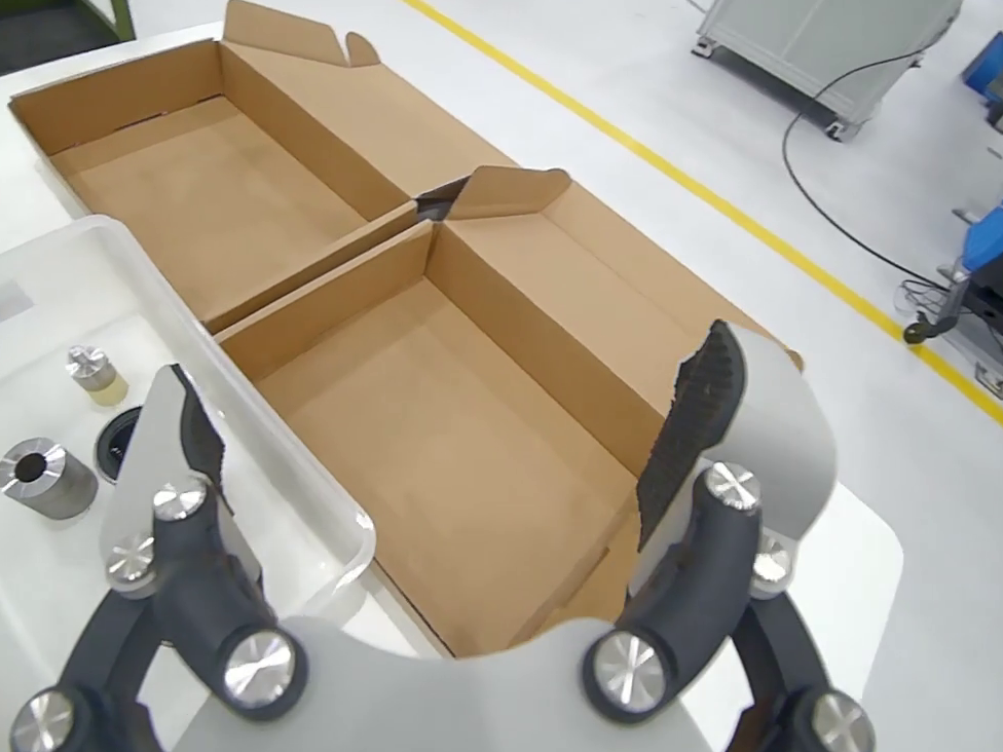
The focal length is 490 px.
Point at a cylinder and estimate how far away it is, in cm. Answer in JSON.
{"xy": [45, 478], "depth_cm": 28.4}
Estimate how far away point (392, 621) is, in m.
0.319
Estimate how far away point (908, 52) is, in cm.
218.2
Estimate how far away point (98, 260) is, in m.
0.354
